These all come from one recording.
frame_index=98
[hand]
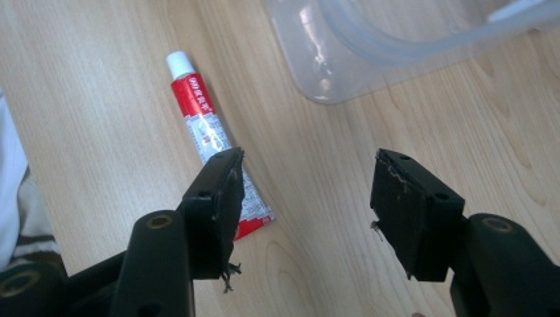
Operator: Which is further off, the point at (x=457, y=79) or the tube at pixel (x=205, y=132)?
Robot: point at (x=457, y=79)
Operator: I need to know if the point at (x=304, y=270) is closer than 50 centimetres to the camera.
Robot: yes
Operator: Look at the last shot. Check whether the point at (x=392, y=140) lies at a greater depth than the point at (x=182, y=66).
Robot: yes
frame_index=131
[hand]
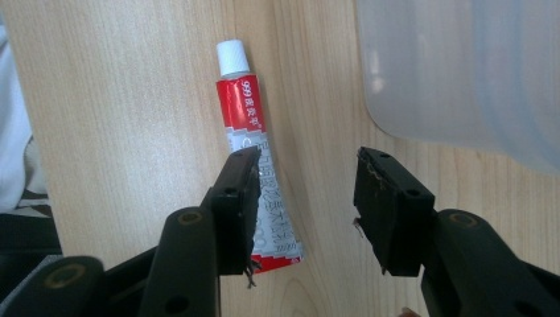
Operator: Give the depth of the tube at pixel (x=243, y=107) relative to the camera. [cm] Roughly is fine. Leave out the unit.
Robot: 14
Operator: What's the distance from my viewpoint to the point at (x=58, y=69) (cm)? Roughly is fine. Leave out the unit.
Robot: 15
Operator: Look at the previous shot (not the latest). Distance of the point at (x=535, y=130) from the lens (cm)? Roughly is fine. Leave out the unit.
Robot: 24
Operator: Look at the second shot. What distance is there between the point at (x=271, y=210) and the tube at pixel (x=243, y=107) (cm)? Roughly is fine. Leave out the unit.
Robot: 6
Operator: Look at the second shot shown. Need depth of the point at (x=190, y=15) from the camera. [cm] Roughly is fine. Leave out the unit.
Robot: 15
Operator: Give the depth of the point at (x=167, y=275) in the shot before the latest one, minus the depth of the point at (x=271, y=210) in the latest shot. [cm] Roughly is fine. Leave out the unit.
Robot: -10
